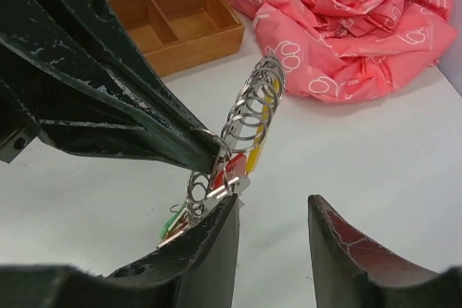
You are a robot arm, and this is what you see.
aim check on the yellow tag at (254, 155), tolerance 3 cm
Yes
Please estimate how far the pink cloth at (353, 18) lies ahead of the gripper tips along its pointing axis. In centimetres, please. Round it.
Approx. 40 cm
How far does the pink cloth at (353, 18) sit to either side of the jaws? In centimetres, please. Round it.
Right by 11 cm
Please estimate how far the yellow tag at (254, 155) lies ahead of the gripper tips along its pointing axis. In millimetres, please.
Approx. 35 mm
